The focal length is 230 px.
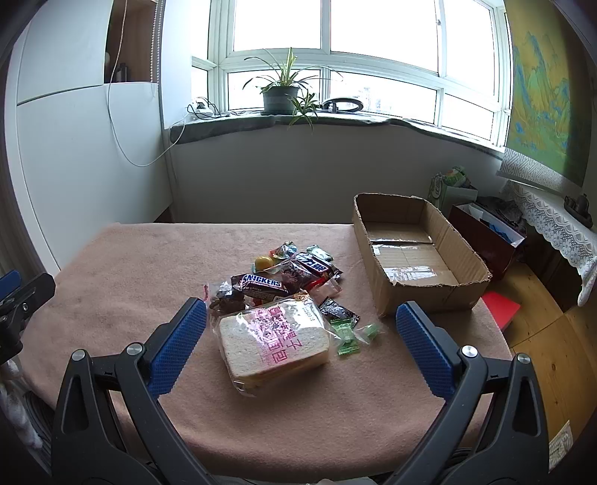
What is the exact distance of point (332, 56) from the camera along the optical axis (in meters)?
1.16

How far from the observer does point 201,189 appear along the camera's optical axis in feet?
2.82

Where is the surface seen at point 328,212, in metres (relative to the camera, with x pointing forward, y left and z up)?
(0.926, -0.116, 0.094)

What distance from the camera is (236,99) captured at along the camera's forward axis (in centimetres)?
135.4

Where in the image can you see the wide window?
(336, 63)

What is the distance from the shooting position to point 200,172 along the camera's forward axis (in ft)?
2.70

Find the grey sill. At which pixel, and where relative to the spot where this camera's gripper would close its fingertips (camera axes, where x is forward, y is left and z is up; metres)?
[373,121], offset (0.603, -0.268, 0.449)

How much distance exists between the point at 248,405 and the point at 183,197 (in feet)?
2.92

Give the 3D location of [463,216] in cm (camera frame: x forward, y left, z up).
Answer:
(68.0, -59.3, 7.1)

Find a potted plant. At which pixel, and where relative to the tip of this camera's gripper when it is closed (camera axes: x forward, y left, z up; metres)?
[280,90], offset (0.586, 0.070, 0.565)

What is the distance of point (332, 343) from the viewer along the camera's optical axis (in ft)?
0.78

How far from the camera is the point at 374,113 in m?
1.38

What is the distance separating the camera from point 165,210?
34.45 inches

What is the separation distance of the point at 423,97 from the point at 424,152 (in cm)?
95.1

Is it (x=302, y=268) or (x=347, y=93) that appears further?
(x=347, y=93)

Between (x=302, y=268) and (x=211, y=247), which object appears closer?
(x=302, y=268)

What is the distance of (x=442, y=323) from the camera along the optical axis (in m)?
0.25

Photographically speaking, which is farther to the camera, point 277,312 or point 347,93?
point 347,93

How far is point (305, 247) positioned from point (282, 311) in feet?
0.59

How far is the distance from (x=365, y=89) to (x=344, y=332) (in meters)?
1.59
